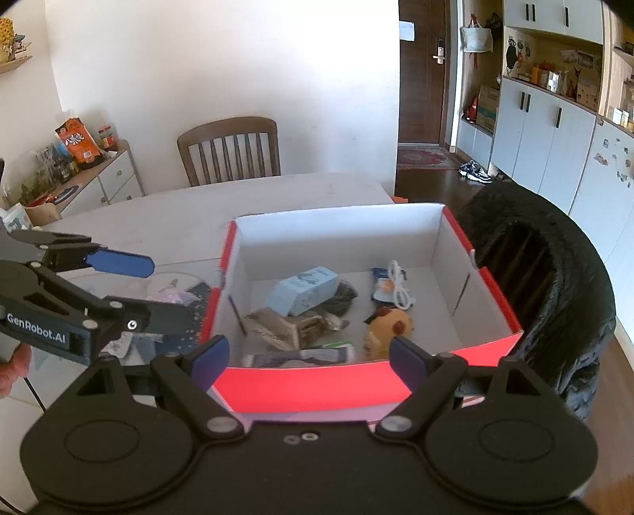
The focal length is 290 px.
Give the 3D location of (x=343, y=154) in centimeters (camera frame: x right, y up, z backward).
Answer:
(15.2, 54.0, -129.0)

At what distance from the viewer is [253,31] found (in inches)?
34.31

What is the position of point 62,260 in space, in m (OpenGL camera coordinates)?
(-0.168, 0.008, -0.148)

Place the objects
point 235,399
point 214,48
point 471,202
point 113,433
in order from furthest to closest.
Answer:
point 214,48 > point 471,202 > point 235,399 > point 113,433

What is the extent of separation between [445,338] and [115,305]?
1.115 ft

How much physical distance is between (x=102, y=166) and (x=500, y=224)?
1392mm

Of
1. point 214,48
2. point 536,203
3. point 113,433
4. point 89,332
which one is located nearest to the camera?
point 113,433

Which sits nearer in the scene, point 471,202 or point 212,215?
point 212,215

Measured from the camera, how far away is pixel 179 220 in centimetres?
57.7

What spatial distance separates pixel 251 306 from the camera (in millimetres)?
394

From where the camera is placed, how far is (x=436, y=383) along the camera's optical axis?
0.070m

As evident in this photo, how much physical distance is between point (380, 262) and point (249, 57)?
1068 mm

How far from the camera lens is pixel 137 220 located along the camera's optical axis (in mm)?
603

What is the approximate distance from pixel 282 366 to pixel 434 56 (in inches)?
120.73

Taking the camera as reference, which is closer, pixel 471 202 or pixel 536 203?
pixel 536 203

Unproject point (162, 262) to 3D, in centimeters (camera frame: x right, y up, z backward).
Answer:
(-26.4, 1.7, -48.2)

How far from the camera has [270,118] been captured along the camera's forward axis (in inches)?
45.21

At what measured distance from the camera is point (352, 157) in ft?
4.279

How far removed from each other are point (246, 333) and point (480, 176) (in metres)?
2.499

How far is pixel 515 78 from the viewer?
1467 mm

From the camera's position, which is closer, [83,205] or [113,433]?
[113,433]

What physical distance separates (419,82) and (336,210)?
2819 millimetres

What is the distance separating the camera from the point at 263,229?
37.0 cm
